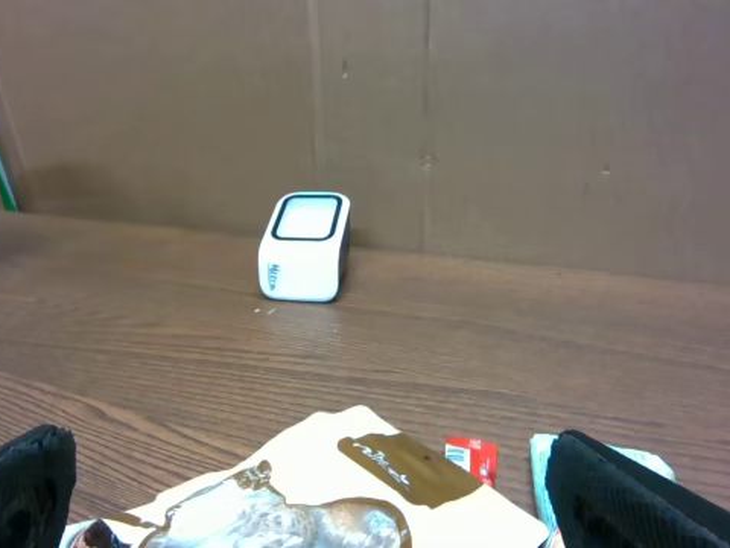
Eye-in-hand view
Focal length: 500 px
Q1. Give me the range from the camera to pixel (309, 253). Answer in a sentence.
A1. Pixel (309, 253) has a depth from the camera of 52.2 centimeters.

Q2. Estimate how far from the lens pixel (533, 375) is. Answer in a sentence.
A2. The depth of pixel (533, 375) is 42.2 centimeters.

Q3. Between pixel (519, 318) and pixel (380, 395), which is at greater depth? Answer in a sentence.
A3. Of pixel (519, 318) and pixel (380, 395), the more remote from the camera is pixel (519, 318).

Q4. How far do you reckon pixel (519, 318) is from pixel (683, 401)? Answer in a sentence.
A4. The Euclidean distance from pixel (519, 318) to pixel (683, 401) measures 14.9 centimeters.

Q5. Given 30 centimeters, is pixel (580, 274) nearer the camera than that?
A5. nope

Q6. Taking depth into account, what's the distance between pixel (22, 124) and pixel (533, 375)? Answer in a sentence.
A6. A straight line from pixel (22, 124) to pixel (533, 375) would be 95.3 centimeters long.

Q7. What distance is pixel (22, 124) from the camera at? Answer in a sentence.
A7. As far as I can tell, pixel (22, 124) is 84.6 centimeters from the camera.

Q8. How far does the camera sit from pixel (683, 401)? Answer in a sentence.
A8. From where the picture was taken, pixel (683, 401) is about 39.3 centimeters away.

